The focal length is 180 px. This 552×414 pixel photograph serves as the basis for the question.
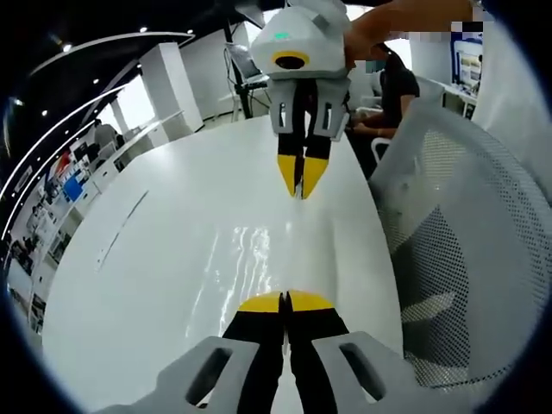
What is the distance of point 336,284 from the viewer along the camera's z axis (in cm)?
18.4

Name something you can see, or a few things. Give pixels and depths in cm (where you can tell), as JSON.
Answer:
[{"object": "clear bag", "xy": [259, 246]}, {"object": "mesh chair", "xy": [466, 259]}, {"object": "white table", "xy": [155, 259], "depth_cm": 25.7}]

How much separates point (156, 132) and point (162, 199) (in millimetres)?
2988

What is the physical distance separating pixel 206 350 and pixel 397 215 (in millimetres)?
263

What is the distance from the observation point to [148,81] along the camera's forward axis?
262.8 cm

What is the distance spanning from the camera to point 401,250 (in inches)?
7.81

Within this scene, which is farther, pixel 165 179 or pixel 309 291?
pixel 165 179

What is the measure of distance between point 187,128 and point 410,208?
411.9cm

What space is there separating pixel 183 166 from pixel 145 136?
2749mm

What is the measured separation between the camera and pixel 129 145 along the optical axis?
75.11 inches

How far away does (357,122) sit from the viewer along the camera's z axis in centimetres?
93.3

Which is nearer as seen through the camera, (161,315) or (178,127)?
(161,315)

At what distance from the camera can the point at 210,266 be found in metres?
0.231

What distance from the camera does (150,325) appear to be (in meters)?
0.169

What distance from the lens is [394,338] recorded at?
4.79 inches

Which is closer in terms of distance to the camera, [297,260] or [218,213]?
[297,260]

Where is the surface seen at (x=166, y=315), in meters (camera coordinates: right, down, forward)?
(-0.158, 0.147, 0.182)

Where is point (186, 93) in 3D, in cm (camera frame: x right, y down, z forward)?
(-207.1, -251.6, 303.5)
